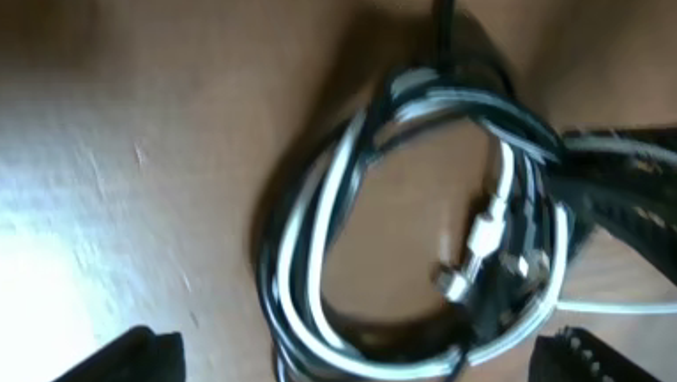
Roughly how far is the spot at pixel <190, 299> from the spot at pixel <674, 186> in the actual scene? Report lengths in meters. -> 0.138 m
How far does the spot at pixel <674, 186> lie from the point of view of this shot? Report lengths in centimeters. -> 15.1 cm
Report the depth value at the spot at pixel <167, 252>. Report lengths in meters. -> 0.161 m
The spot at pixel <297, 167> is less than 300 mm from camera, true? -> yes
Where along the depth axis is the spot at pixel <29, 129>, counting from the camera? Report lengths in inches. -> 5.2 in
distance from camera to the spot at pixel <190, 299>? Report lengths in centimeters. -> 17.0 cm
